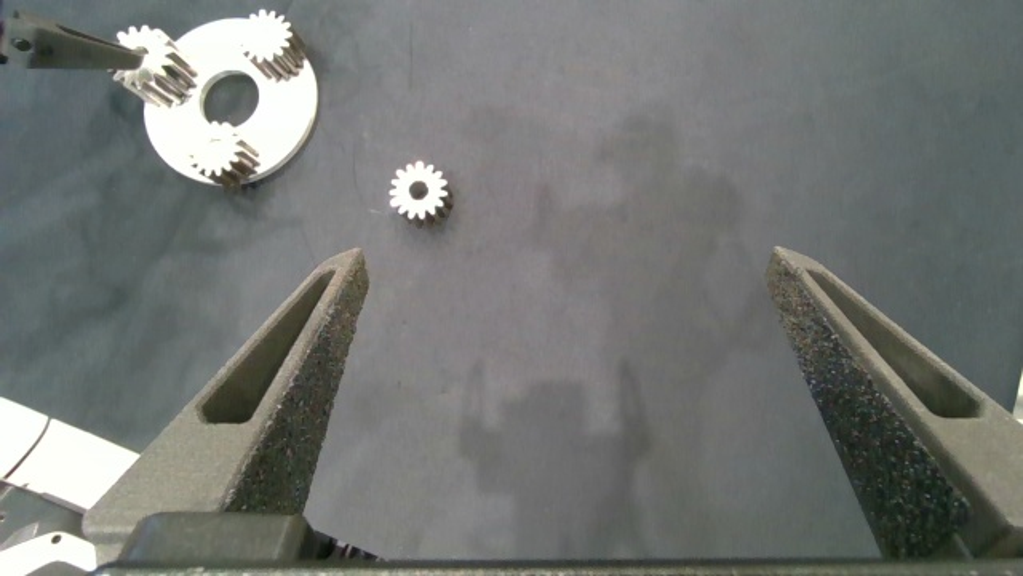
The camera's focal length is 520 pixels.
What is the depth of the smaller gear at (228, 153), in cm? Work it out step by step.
Physical size ~ 3.9 cm
Edge pixels: (211, 181), (239, 138)
Apparent size = sqrt((239 - 211)**2 + (181 - 138)**2) = 51 px
Depth = focal length * physical size / apparent size = 520 * 3.9 / 51 = 39.8 cm
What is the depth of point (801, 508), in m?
0.354
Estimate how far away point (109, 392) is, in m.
0.389
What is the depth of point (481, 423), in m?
0.373
